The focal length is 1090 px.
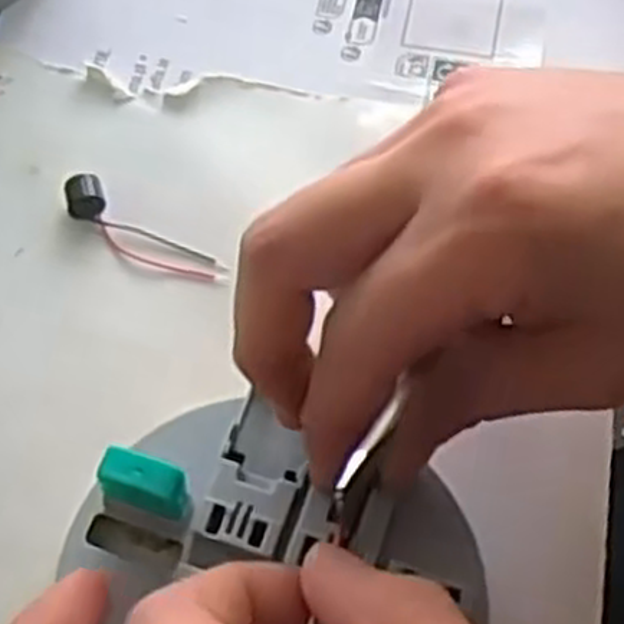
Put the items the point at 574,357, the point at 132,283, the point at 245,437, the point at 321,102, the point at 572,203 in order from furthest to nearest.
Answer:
the point at 321,102
the point at 132,283
the point at 245,437
the point at 574,357
the point at 572,203

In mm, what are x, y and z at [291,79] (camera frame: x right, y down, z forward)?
(-7, -79, 365)

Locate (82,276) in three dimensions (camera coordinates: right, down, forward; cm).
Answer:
(-6.9, -1.1, 32.6)

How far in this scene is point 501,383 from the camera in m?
0.252

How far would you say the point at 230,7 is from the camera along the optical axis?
378 millimetres

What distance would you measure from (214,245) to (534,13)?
0.477ft

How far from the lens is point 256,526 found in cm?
26.8

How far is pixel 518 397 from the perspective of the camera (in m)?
0.256

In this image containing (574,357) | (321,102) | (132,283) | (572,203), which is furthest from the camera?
(321,102)

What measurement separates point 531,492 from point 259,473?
0.072 m

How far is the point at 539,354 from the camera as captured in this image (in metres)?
0.243

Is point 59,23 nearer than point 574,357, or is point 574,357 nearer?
point 574,357

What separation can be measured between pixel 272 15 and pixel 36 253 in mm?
122

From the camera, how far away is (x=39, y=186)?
0.341 meters

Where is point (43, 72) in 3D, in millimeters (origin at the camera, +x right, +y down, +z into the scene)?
(-92, -82, 364)

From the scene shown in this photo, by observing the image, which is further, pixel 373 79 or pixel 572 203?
pixel 373 79

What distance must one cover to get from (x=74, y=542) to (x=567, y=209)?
146mm

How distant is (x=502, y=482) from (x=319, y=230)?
97mm

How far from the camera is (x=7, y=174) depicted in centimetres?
34.3

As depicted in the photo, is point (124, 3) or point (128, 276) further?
point (124, 3)

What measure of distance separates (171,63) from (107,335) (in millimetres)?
105

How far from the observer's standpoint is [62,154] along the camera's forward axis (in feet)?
1.137

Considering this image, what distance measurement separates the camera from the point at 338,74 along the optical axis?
365 millimetres
